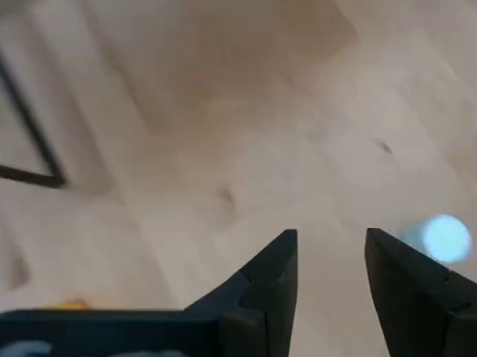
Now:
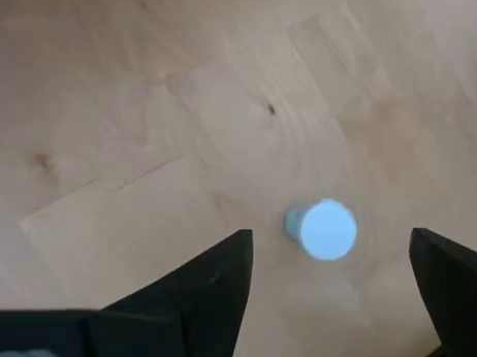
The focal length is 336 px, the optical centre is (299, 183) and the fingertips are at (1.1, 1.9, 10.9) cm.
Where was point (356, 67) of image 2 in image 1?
[457, 111]
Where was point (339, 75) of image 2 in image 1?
[442, 119]
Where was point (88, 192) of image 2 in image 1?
[256, 215]
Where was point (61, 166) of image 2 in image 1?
[236, 196]
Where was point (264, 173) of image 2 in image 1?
[384, 199]
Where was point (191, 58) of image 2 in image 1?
[325, 116]
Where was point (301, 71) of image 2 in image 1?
[410, 118]
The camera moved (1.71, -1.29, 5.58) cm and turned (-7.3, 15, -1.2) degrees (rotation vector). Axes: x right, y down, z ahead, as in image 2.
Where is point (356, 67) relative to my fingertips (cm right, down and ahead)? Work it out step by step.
In image 1: (457, 111)
Lens distortion: small
With the camera's turn undone = (457, 111) rotated by (7.3, -15, 1.2) degrees = (364, 75)
Parallax in x = 364 − 356 = 8 px, too small to triangulate
Depth ≈ 21.8 cm
Right of the camera = (x − centre x) × depth / focal length = (356 − 299) × 21.8 / 336 = 3.7 cm
Down from the camera = (y − centre y) × depth / focal length = (67 − 183) × 21.8 / 336 = -7.5 cm
From the fingertips = (right, down, depth) − fingertips = (3.7, -7.5, 21.8) − (1.1, 1.9, 10.9) = (2.6, -9.4, 10.9) cm
If I closed now, would that point be between the fingertips? no
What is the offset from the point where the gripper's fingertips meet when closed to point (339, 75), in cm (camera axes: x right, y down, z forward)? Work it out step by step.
In image 1: (442, 119)
Lens distortion: small, but the shift is too small to rely on once the turn is undone
Depth ≈ 21.5 cm
Right of the camera = (x − centre x) × depth / focal length = (339 − 299) × 21.5 / 336 = 2.6 cm
Down from the camera = (y − centre y) × depth / focal length = (75 − 183) × 21.5 / 336 = -6.9 cm
From the fingertips = (right, down, depth) − fingertips = (2.6, -6.9, 21.5) − (1.1, 1.9, 10.9) = (1.5, -8.8, 10.6) cm
If I closed now, would that point be between the fingertips? no
